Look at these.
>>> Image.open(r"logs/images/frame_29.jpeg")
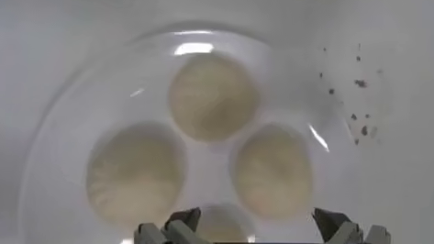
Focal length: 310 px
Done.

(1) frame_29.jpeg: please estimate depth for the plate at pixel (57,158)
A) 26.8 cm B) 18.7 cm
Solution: A
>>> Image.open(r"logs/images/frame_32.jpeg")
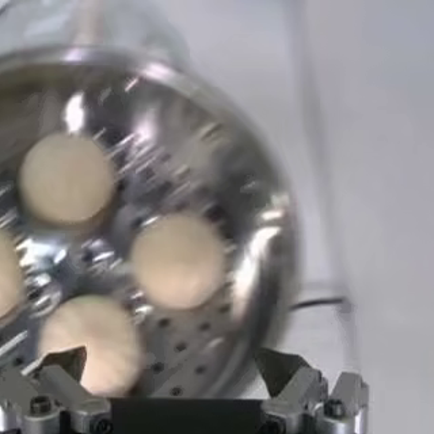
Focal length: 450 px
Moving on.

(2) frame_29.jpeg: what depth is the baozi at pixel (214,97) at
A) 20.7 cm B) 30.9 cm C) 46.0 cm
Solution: B
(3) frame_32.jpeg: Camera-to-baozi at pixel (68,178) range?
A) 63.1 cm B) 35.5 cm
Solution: B
